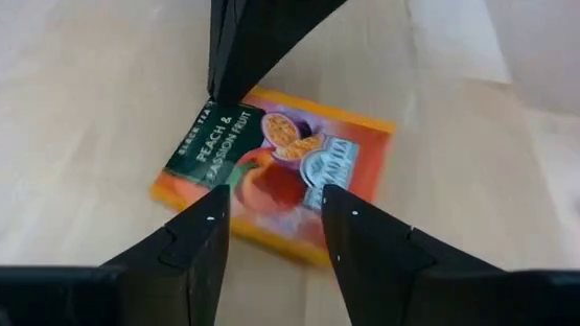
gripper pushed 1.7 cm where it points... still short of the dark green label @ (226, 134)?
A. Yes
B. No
A.
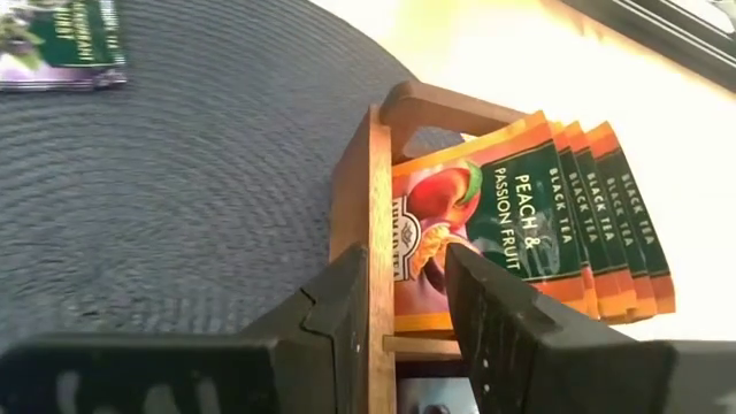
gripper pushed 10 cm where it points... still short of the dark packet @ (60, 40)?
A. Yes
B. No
B.
